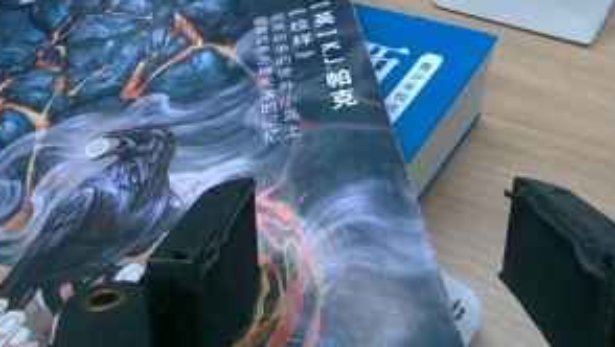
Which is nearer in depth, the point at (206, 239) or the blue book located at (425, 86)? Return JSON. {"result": "point at (206, 239)"}
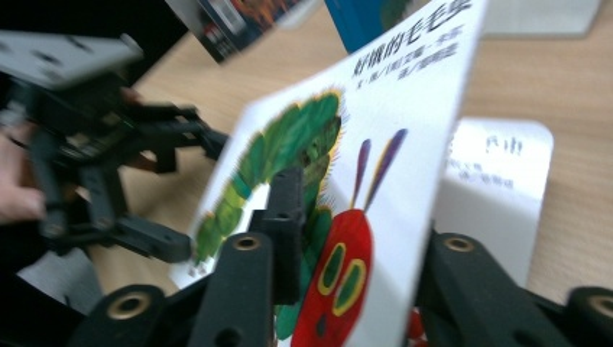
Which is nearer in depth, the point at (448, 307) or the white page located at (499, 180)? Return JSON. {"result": "point at (448, 307)"}
